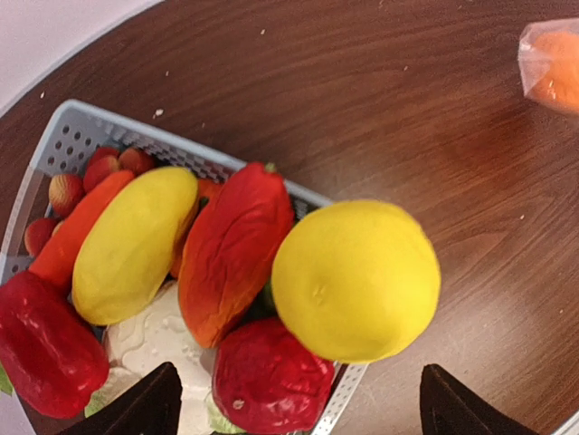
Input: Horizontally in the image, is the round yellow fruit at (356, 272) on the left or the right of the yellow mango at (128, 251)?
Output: Right
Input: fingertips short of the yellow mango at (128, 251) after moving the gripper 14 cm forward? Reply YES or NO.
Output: NO
